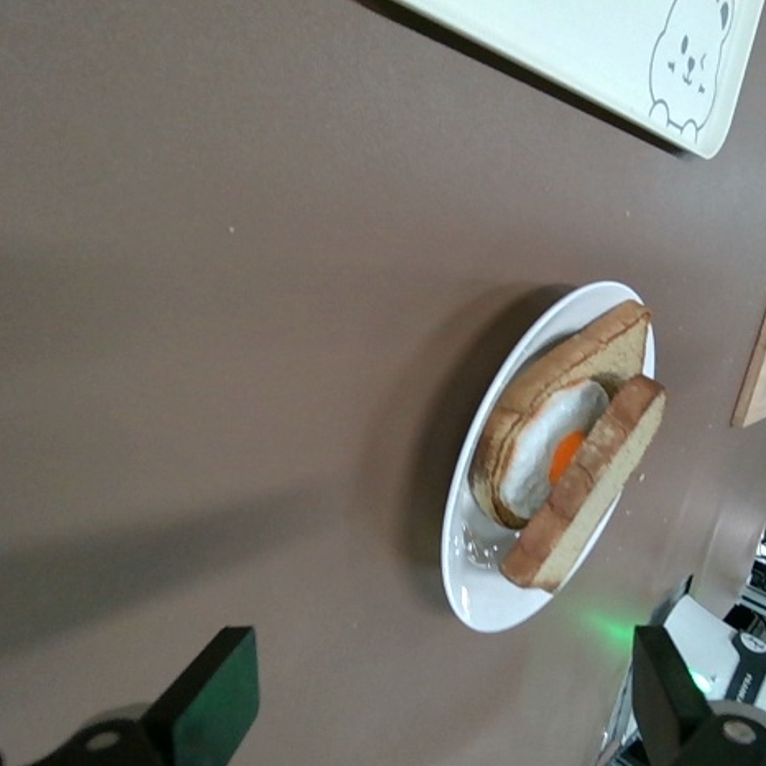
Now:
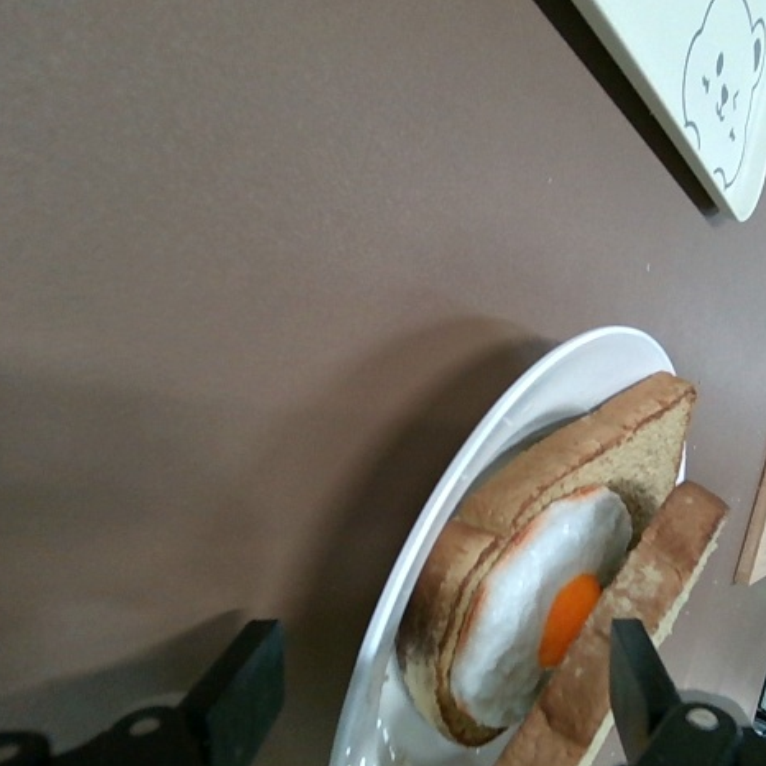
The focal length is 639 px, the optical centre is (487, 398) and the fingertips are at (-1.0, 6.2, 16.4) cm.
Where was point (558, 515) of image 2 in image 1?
[557, 399]
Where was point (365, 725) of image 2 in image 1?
[456, 518]
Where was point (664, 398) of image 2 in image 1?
[627, 320]
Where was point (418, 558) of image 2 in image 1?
[478, 430]
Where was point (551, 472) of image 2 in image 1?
[552, 374]
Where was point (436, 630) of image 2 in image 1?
[489, 465]
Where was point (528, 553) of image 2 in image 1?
[539, 422]
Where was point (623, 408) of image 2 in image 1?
[600, 328]
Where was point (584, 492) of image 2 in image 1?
[574, 384]
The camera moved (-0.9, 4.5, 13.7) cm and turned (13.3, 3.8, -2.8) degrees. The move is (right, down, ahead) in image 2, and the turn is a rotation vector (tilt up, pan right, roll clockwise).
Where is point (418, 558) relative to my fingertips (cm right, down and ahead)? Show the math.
Same point in image 1: (478, 430)
Lens distortion: small, but the shift is too small to rely on once the turn is undone
Depth by eye ≈ 14.6 cm
Right of the camera = (x - centre x) * depth / focal length = (418 - 487) * 14.6 / 639 = -1.6 cm
Down from the camera = (y - centre y) * depth / focal length = (558 - 398) * 14.6 / 639 = 3.7 cm
From the fingertips = (right, down, depth) - fingertips = (-1.6, 3.7, 14.6) - (-1.0, 6.2, 16.4) = (-0.6, -2.5, -1.8) cm
Is that point where the fingertips would close? no
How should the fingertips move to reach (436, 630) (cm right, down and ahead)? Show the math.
Same point in image 1: (489, 465)
Lens distortion: small
Without the rotation = (489, 465) rotated by (-13.3, -3.8, 2.8) degrees = (438, 621)
Disparity in y = 621 - 630 = -9 px, too small to triangulate
Depth by eye ≈ 15.6 cm
Right of the camera = (x - centre x) * depth / focal length = (436 - 487) * 15.6 / 639 = -1.2 cm
Down from the camera = (y - centre y) * depth / focal length = (630 - 398) * 15.6 / 639 = 5.7 cm
From the fingertips = (right, down, depth) - fingertips = (-1.2, 5.7, 15.6) - (-1.0, 6.2, 16.4) = (-0.2, -0.5, -0.8) cm
Is that point where the fingertips would close? yes
